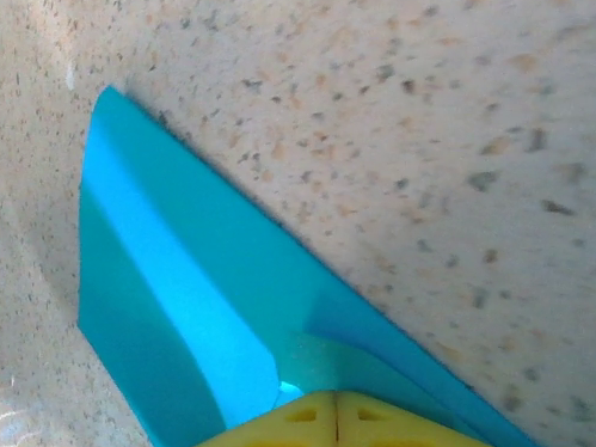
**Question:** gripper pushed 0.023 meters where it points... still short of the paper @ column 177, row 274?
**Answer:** Yep.

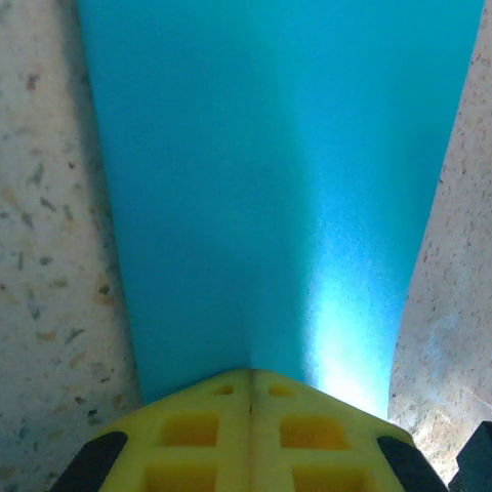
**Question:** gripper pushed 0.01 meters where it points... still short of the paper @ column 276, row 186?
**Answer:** Yep.

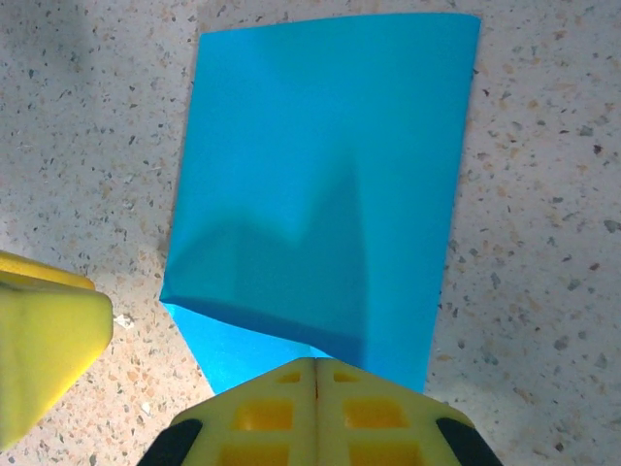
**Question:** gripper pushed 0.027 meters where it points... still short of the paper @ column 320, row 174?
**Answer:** Yep.

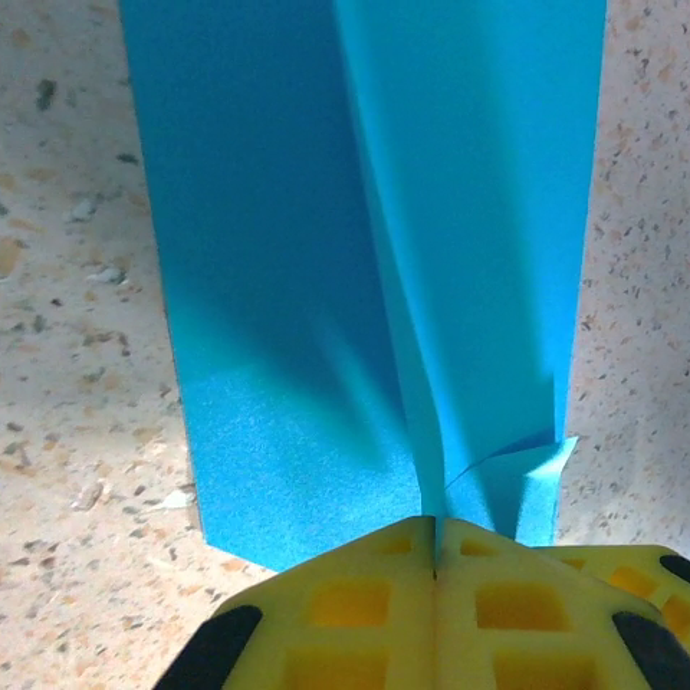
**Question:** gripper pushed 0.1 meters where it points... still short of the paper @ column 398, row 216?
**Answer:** Nope.

